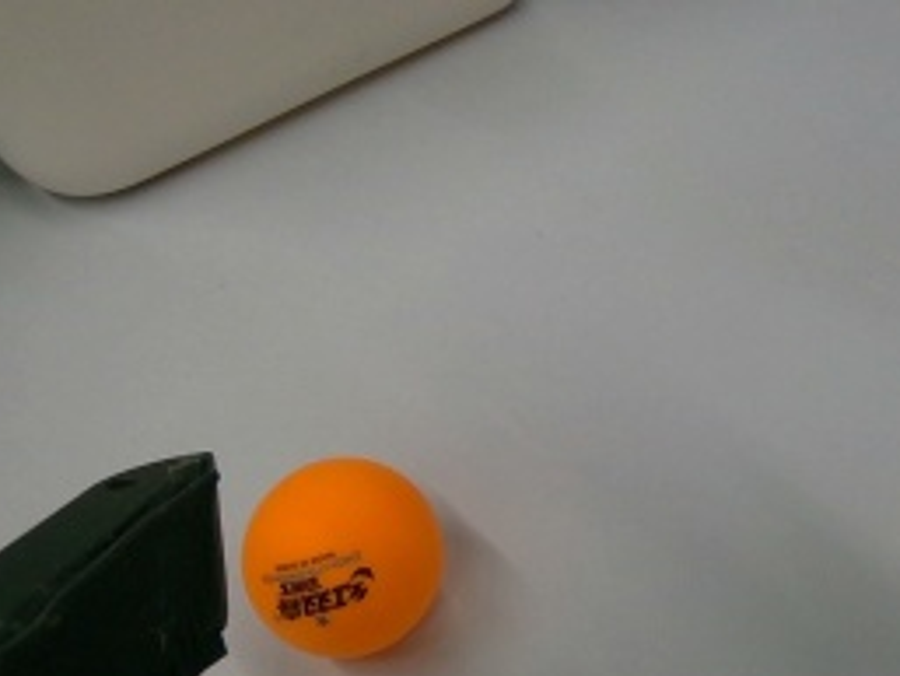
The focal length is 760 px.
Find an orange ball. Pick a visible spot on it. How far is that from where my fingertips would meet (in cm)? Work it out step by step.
Where the fingertips would meet: pixel (577, 464), depth ≈ 11.2 cm
Orange ball: pixel (341, 565), depth ≈ 13.7 cm
Ahead = object depth - fingertip depth = 13.7 - 11.2 = 2.5 cm
Right of the fingertips ≈ -4.0 cm
Down from the fingertips ≈ 2.0 cm
Distance = √(ahead² + right² + down²) = √(2.5² + (-4.0)² + 2.0²) = 5.1 cm
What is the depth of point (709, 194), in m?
0.25
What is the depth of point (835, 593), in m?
0.16
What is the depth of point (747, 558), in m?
0.17
